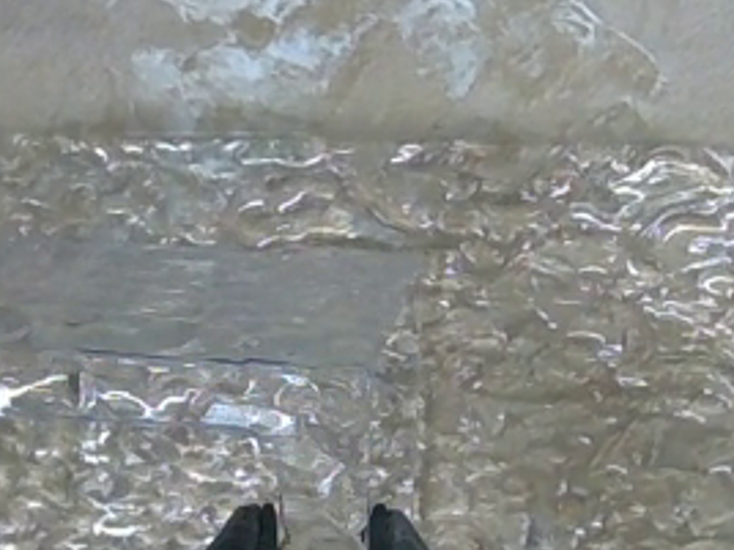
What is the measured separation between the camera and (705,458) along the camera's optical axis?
21.4 centimetres

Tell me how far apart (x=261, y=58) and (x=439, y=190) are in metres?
0.042

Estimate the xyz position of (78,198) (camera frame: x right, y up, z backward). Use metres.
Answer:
(-0.059, 0.015, -0.221)

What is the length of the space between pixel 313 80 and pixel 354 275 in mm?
38

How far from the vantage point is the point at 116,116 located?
0.217 m

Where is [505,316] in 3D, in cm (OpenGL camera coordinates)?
(2.7, -0.8, -21.4)

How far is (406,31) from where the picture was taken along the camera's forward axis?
8.14 inches

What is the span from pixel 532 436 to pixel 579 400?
0.039 ft

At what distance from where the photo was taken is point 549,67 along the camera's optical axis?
20.5 centimetres

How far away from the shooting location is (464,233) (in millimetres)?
212

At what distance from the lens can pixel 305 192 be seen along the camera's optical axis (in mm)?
214

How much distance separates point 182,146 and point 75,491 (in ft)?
0.260

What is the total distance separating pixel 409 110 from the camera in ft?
0.687

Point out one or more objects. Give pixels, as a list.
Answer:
- clear bumpy oval tray [672,362]

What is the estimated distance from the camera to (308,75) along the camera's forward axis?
211 millimetres
